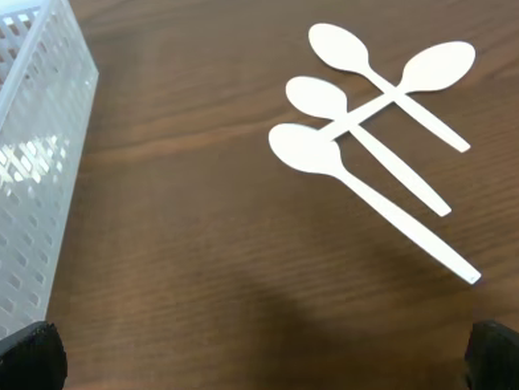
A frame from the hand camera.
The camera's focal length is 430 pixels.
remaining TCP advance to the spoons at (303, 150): 0.213 meters.
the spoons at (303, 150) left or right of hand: Right.
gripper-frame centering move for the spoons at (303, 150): 0.031 meters right, 0.021 meters down.
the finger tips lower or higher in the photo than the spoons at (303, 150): Lower.
